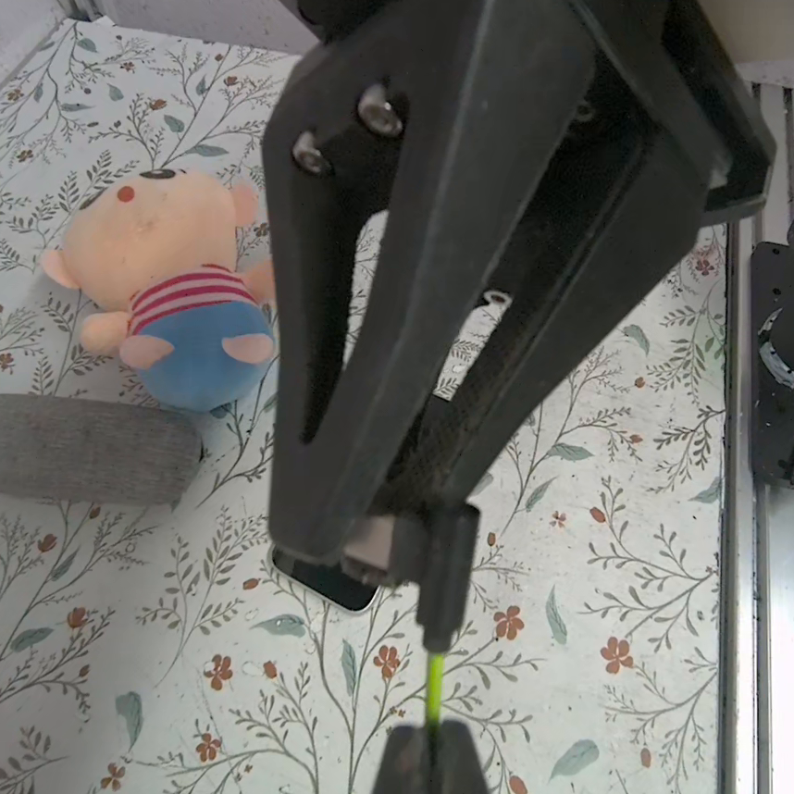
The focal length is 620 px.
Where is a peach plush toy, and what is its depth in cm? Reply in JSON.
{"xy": [145, 253], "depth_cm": 40.6}
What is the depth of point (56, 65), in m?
0.63
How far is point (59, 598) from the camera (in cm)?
37.1
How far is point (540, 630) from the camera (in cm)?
36.0
